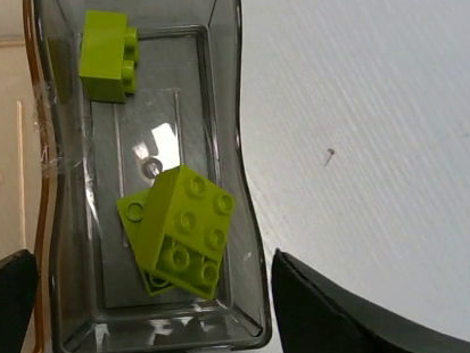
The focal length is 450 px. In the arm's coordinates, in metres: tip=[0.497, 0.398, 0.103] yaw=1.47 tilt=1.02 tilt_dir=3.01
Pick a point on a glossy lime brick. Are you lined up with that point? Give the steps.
Glossy lime brick: pixel (109, 43)
Where the gripper would land if lowered straight down: (153, 264)
Offset right in the picture ≈ -0.020 m
Offset up in the picture ≈ 0.098 m
Picture right, in the arm's axes = (cos(yaw), sin(yaw)) = (cos(1.47), sin(1.47)) = (0.101, 0.995)
Picture up, in the arm's axes = (-sin(yaw), cos(yaw)) = (-0.995, 0.101)
Move = offset right × picture right + offset up × picture up = -0.020 × (0.101, 0.995) + 0.098 × (-0.995, 0.101) = (-0.100, -0.010) m
Goal = tip + move = (0.497, 0.398) + (-0.100, -0.010) = (0.397, 0.388) m
Distance to move = √((-0.100)² + (-0.010)²) = 0.100 m
Lined up (within 0.02 m)? 0.100 ≥ 0.02, so no
